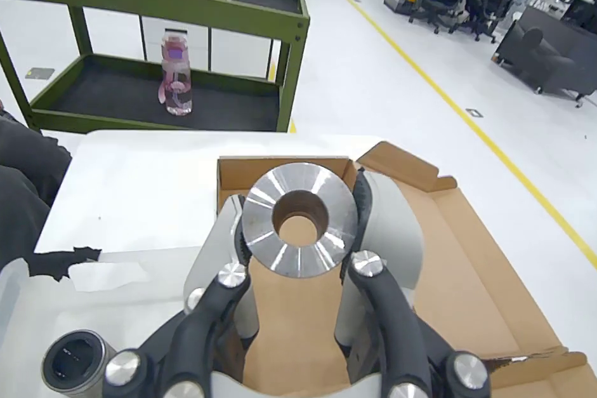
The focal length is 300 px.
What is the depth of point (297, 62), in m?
0.666
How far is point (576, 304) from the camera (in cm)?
123.7
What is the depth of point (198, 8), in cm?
58.3
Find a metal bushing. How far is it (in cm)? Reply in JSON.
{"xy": [73, 366], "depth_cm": 26.4}
